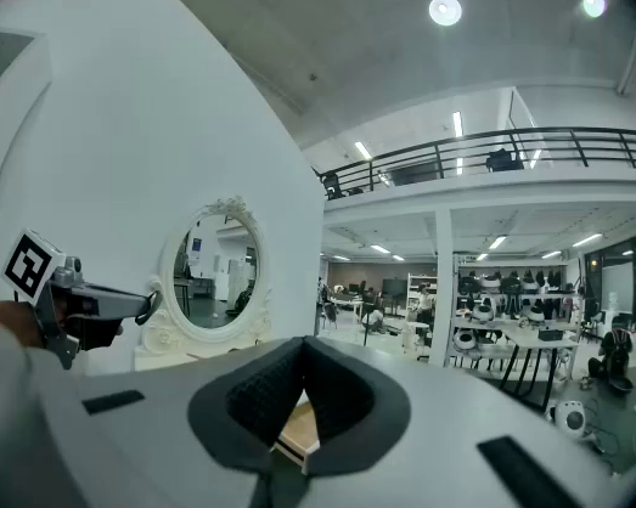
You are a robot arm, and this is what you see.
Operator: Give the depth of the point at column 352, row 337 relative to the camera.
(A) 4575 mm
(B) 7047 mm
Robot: A
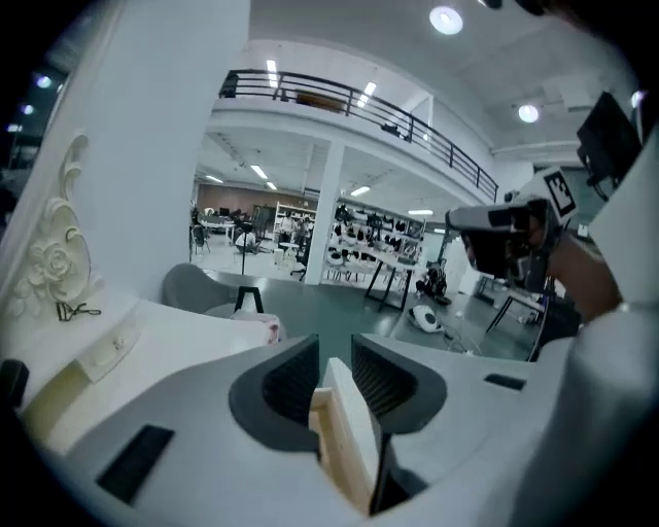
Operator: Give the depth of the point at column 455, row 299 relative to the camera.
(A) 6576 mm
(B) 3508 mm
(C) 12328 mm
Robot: B
